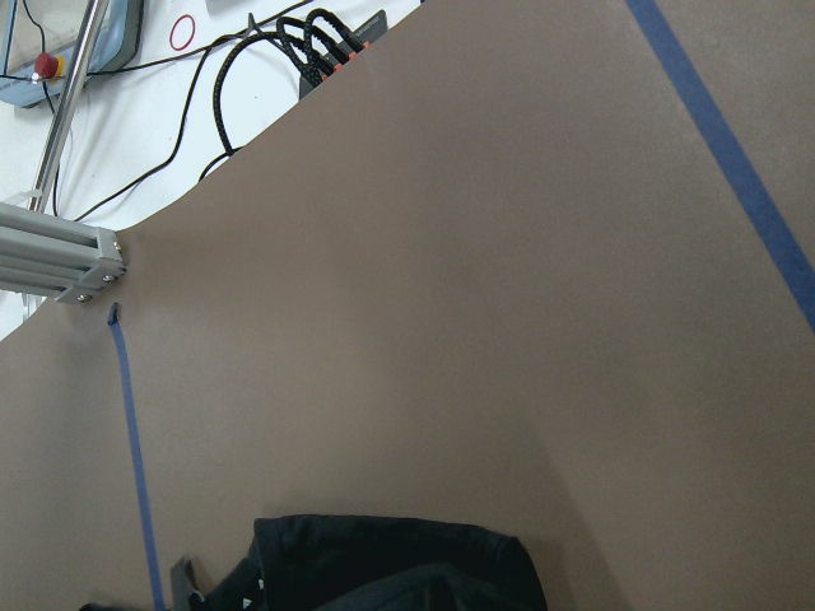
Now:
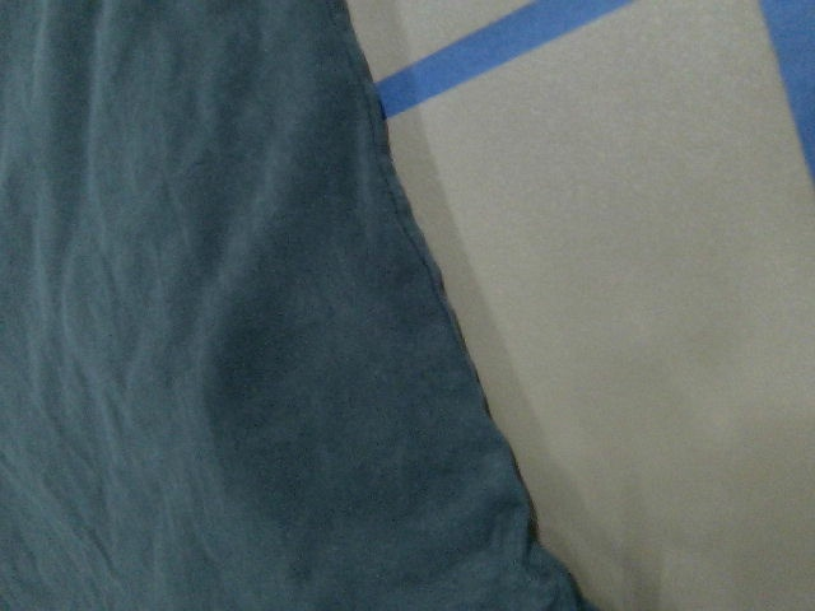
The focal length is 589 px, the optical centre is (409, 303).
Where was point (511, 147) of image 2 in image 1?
out of view
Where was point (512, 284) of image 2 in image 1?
out of view
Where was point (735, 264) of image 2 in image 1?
out of view
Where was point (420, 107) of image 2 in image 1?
out of view
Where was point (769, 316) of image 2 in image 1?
out of view
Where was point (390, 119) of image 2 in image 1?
out of view
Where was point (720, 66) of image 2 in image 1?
out of view
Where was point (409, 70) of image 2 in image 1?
out of view
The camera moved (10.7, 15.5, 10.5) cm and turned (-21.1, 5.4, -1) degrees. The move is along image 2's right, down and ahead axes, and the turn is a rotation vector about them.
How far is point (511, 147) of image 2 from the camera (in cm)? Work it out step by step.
Same point in image 1: out of view, so can't triangulate
Estimated depth ≈ 14.5 cm
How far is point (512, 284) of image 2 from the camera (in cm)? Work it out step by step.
Same point in image 1: out of view, so can't triangulate
Estimated depth ≈ 15.0 cm
